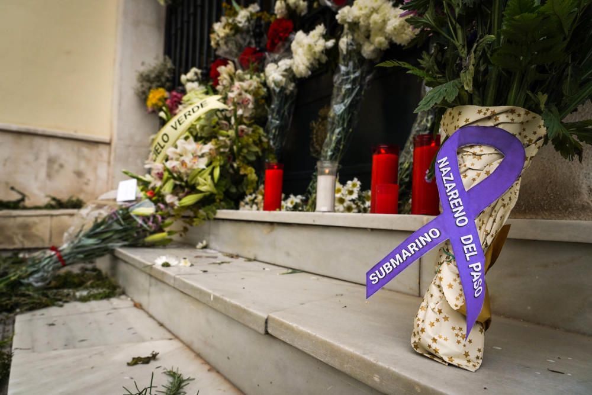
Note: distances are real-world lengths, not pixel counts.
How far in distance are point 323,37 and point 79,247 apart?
6.58 feet

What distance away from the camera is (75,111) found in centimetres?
403

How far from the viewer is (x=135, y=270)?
199 centimetres

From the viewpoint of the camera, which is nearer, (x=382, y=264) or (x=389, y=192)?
(x=382, y=264)

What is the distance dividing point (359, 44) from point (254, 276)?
1.28 m

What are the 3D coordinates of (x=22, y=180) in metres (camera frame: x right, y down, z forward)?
(-2.80, -0.17, 3.66)

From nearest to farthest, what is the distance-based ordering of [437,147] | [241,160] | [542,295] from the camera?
[542,295]
[437,147]
[241,160]

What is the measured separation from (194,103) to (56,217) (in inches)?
82.8

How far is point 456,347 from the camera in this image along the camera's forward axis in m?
0.63

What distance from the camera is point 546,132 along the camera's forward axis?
677 millimetres

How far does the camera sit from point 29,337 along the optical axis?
1.42 m

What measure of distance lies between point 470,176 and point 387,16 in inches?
50.0

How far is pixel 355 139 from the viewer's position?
214cm

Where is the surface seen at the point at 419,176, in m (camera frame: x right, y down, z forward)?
(0.42, -0.07, 1.21)

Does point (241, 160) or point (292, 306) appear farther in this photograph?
point (241, 160)

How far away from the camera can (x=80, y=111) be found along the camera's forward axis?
4.06 meters

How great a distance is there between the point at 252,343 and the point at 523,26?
3.08 feet

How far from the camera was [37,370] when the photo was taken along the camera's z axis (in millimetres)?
1142

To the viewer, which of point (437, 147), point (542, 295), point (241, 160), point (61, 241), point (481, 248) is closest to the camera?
point (481, 248)

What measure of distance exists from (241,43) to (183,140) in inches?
37.9

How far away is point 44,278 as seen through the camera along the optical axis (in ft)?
6.93

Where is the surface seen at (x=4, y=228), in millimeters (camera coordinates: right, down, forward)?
(-2661, 281, 3254)

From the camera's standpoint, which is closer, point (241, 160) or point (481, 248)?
point (481, 248)
